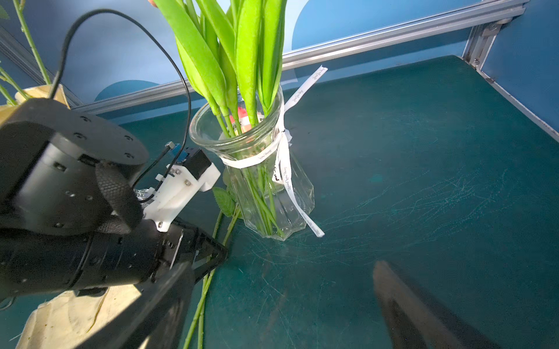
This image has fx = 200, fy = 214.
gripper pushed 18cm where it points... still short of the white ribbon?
No.

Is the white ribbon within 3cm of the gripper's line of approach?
Yes.

